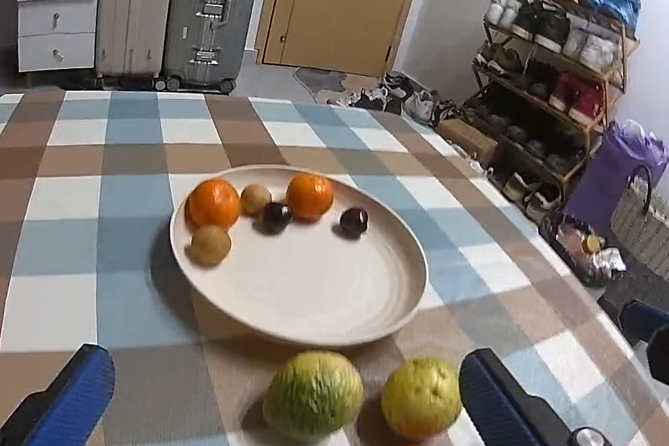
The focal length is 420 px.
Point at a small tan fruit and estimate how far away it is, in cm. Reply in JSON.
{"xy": [208, 248], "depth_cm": 32.6}
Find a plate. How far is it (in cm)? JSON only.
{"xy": [306, 284], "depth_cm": 34.9}
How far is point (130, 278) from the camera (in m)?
0.314
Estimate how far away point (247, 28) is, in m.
1.949
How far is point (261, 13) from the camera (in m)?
2.500
